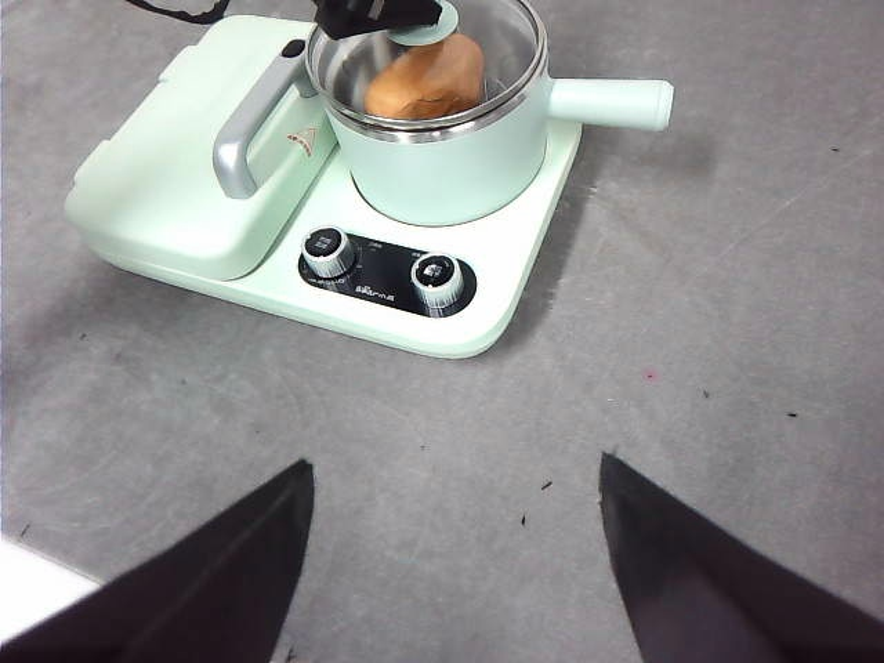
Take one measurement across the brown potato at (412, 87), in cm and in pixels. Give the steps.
Actual size ≈ 8.7 cm
Edge pixels: (363, 104), (484, 63)
Size in the image = √((484 - 363)² + (104 - 63)²) = 128 px
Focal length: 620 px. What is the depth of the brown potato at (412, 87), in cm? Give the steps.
Distance = focal length · actual size / size in the image = 620 · 8.7 / 128 = 42.1 cm
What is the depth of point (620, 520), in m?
0.11
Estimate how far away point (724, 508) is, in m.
0.38
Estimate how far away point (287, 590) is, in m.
0.11
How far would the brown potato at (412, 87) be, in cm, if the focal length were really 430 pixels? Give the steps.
Distance = focal length · actual size / size in the image = 430 · 8.7 / 128 = 29.2 cm
